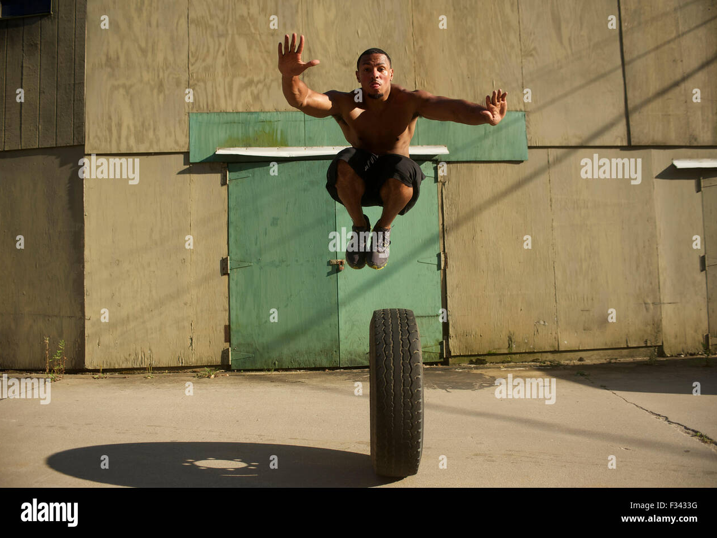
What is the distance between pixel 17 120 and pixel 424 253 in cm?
571

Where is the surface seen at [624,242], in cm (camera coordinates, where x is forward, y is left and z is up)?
(728, -364, 37)

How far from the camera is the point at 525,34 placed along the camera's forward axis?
285 inches

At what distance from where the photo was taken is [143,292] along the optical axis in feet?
22.3

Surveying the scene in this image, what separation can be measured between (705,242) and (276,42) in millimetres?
6459

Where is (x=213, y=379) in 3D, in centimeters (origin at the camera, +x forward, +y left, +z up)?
(637, 174, -132)

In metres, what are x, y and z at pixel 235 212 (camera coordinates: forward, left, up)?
(6.88, 1.59, 0.73)

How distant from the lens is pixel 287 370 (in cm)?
683

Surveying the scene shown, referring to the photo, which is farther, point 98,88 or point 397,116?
point 98,88

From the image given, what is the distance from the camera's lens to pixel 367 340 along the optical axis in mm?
6773

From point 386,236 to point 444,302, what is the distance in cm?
365

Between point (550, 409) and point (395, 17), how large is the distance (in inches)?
210

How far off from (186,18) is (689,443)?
7212 millimetres

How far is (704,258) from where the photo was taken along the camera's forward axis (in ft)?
24.1

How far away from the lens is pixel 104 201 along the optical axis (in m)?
6.87

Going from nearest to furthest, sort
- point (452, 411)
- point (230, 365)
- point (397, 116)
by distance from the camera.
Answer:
point (397, 116) < point (452, 411) < point (230, 365)

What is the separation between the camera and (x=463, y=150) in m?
7.14

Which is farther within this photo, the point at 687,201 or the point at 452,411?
the point at 687,201

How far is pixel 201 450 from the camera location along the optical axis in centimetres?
358

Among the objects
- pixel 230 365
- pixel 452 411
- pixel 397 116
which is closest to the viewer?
pixel 397 116

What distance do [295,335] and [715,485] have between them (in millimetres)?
4800

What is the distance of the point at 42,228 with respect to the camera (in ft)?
22.9
